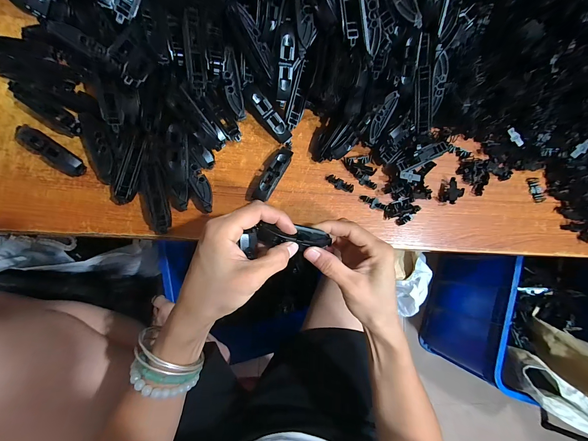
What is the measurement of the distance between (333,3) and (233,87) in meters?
0.132

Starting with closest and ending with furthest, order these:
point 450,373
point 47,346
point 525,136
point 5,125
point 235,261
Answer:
point 235,261 → point 47,346 → point 5,125 → point 525,136 → point 450,373

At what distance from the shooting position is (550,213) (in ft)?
1.162

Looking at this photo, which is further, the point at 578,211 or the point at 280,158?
the point at 578,211

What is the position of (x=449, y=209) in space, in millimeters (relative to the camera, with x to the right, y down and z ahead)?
(202, -14, 337)

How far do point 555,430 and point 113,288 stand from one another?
142.9 centimetres

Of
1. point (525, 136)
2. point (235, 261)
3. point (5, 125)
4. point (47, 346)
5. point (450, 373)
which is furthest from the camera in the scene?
point (450, 373)

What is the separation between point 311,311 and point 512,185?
36.8 cm

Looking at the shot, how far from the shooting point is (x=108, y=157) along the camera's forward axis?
0.904ft

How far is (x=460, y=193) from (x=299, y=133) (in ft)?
0.725

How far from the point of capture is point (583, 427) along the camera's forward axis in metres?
0.568

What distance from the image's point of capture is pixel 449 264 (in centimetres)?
84.1

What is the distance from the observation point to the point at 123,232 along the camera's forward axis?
0.281 meters

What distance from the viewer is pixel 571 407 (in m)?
0.575

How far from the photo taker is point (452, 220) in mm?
335

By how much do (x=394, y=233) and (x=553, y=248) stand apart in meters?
0.228

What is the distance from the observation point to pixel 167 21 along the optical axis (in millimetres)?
263

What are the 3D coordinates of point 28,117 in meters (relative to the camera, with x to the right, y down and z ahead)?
(-0.290, -0.112, 0.284)

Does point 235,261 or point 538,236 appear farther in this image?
point 538,236

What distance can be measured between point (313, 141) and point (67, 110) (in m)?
0.269

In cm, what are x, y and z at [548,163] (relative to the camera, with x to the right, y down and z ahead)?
(34.1, -7.7, 34.8)

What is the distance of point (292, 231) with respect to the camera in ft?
0.740

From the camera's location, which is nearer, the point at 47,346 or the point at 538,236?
the point at 47,346
